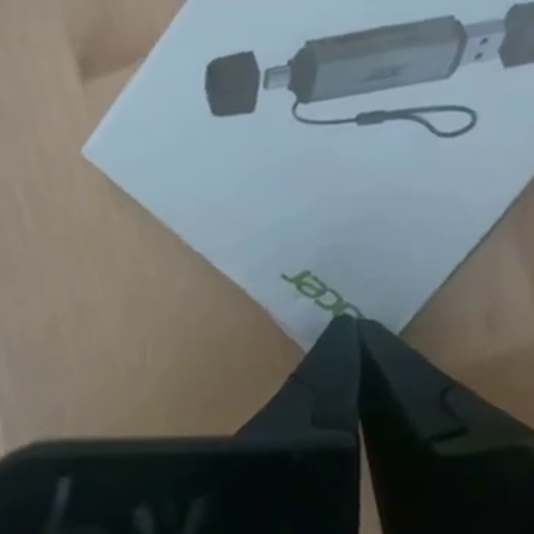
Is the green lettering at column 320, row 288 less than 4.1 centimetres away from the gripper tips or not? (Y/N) Y.
